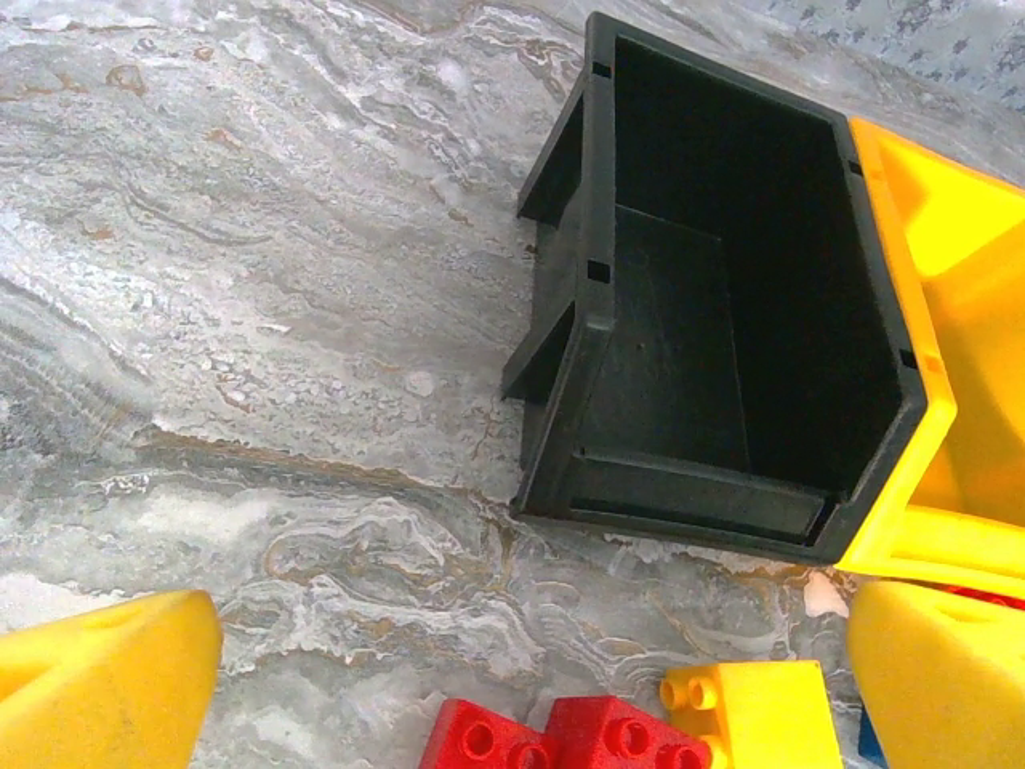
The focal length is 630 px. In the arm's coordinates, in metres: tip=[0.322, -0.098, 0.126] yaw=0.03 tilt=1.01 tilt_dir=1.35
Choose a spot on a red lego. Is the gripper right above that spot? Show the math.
Red lego: pixel (596, 732)
Spot straight below the gripper: (394, 681)
Gap right in the picture: about 0.047 m
Gap up in the picture: about -0.014 m
Picture right, in the arm's axes = (cos(yaw), sin(yaw)) = (cos(0.03), sin(0.03)) = (1.000, 0.030)
Picture up, in the arm's axes = (-sin(yaw), cos(yaw)) = (-0.030, 1.000)
Move = gap right * picture right + gap up * picture up = 0.047 * (1.000, 0.030) + (-0.014) * (-0.030, 1.000) = (0.047, -0.013) m
New position = tip + move = (0.322, -0.098) + (0.047, -0.013) = (0.369, -0.111) m
Distance to move = sqrt(0.047^2 + (-0.013)^2) = 0.049 m
Lined up (within 0.02 m)? 0.049 >= 0.02, so no
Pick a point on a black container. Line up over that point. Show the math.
Black container: pixel (713, 369)
Spot straight below the gripper: (394, 681)
Gap right in the picture: about 0.127 m
Gap up in the picture: about 0.127 m
Picture right, in the arm's axes = (cos(yaw), sin(yaw)) = (cos(0.03), sin(0.03)) = (1.000, 0.030)
Picture up, in the arm's axes = (-sin(yaw), cos(yaw)) = (-0.030, 1.000)
Move = gap right * picture right + gap up * picture up = 0.127 * (1.000, 0.030) + 0.127 * (-0.030, 1.000) = (0.123, 0.131) m
New position = tip + move = (0.322, -0.098) + (0.123, 0.131) = (0.445, 0.033) m
Distance to move = sqrt(0.123^2 + 0.131^2) = 0.180 m
Lined up already (within 0.02 m)? 0.180 >= 0.02, so no
